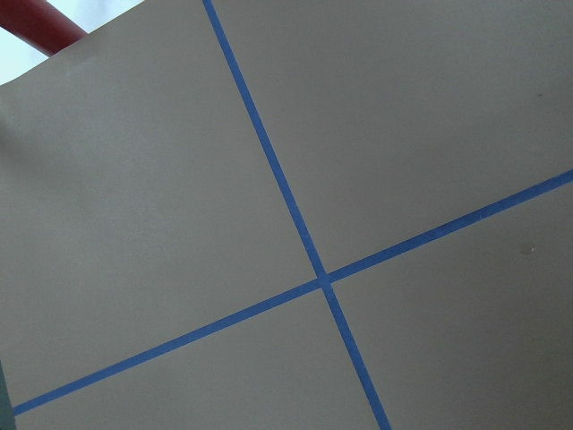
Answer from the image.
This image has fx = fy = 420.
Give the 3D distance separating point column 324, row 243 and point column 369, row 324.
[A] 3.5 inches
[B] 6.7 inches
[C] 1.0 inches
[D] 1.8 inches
A
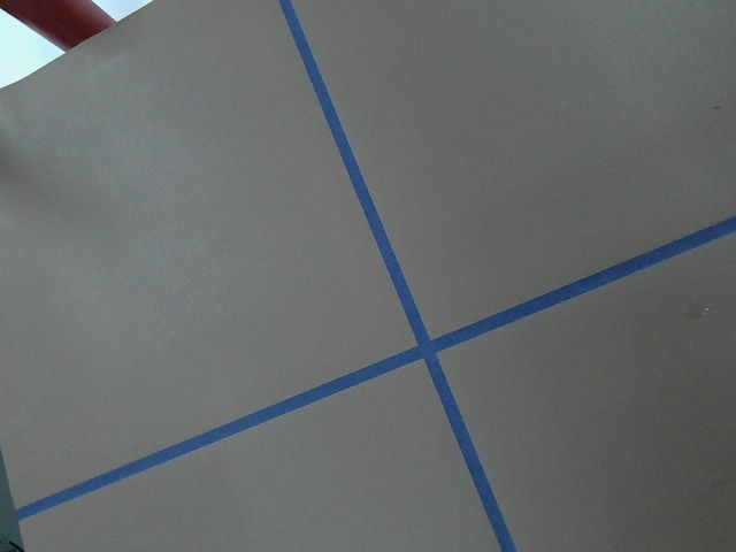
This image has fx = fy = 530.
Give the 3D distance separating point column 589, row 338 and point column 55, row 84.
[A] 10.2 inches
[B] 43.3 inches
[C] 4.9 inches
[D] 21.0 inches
D
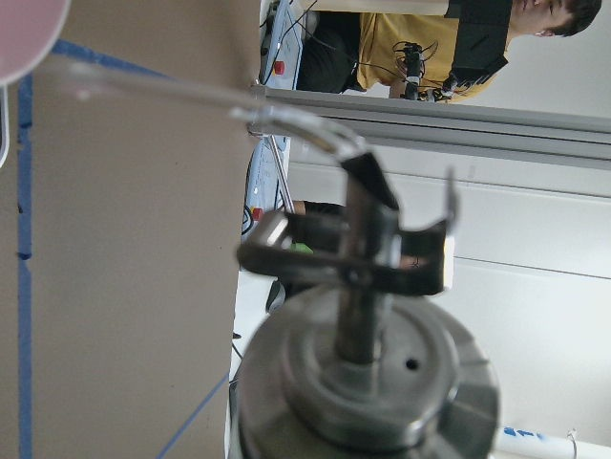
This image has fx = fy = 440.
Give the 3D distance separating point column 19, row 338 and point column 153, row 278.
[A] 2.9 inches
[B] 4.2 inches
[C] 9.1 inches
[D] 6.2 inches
D
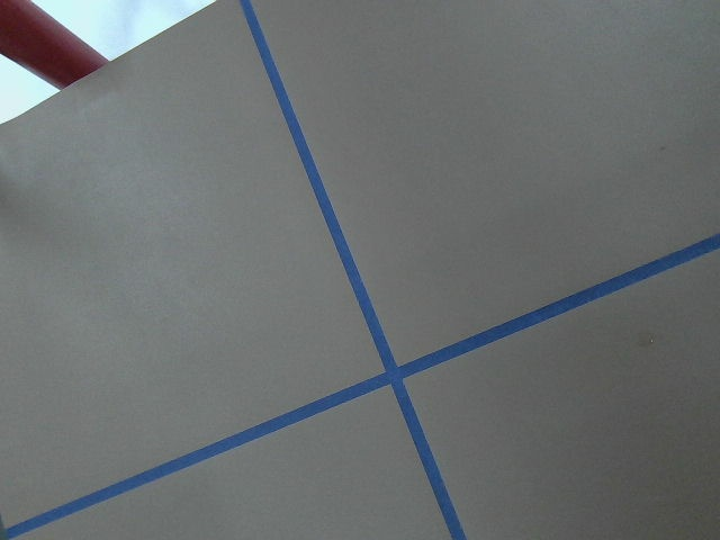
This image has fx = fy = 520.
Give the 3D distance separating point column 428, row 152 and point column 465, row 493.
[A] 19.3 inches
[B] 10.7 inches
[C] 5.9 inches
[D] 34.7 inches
B
